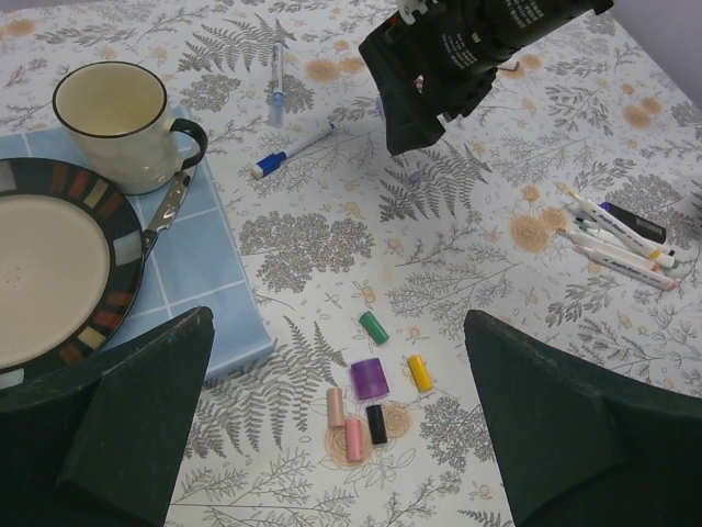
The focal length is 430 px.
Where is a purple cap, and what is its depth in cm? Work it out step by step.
Position in the image: (366, 372)
Endpoints: (363, 361), (375, 398)
Apparent size = √((375 - 363)² + (398 - 361)²) = 39 px
Actual size ≈ 3.1 cm
Distance from the camera = focal length · actual size / apparent size = 430 · 3.1 / 39 = 34.2 cm
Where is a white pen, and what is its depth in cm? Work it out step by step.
Position in the image: (659, 280)
Endpoints: (576, 249), (675, 287)
Apparent size = √((675 - 576)² + (287 - 249)²) = 106 px
Actual size ≈ 10.8 cm
Distance from the camera = focal length · actual size / apparent size = 430 · 10.8 / 106 = 43.8 cm
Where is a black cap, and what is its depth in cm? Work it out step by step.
Position in the image: (376, 423)
Endpoints: (373, 405), (380, 444)
Apparent size = √((380 - 373)² + (444 - 405)²) = 40 px
Actual size ≈ 3.0 cm
Distance from the camera = focal length · actual size / apparent size = 430 · 3.0 / 40 = 32.2 cm
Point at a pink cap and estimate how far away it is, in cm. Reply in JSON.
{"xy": [354, 441], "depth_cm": 33.9}
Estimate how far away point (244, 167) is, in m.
0.451
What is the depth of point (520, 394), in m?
0.105
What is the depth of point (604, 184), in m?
0.513
